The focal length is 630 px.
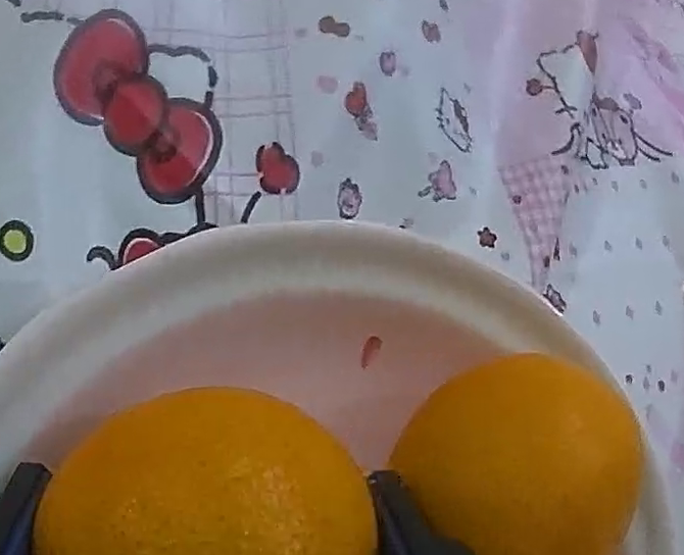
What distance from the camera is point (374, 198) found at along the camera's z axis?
0.168 m

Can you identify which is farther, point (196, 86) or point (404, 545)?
point (196, 86)

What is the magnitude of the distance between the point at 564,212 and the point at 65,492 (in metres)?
0.166

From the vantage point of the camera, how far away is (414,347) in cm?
15.5

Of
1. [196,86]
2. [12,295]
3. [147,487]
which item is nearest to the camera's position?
[147,487]

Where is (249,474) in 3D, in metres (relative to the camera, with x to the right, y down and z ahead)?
(-0.013, 0.028, 0.087)

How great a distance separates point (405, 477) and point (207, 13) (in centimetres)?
13.5

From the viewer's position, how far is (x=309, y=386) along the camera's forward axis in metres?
0.148

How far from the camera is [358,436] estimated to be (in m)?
0.151

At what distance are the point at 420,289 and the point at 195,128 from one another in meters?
0.070

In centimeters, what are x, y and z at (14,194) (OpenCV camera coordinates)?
(-7.5, -2.1, 13.2)

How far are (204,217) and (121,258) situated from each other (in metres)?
0.023

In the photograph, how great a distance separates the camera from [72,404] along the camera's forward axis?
115mm

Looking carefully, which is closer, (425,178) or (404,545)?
(404,545)

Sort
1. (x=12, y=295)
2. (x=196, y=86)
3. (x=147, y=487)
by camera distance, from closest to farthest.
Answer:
(x=147, y=487)
(x=12, y=295)
(x=196, y=86)

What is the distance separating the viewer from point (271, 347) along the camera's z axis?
0.142 metres

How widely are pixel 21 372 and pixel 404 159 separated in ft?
0.378

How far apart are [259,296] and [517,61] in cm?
13.4

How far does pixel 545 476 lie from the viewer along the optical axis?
111mm

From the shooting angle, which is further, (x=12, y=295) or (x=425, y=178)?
(x=425, y=178)

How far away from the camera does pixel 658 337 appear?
194mm

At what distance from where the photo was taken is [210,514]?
8.2 centimetres

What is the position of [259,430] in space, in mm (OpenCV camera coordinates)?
(-12, 23, 93)
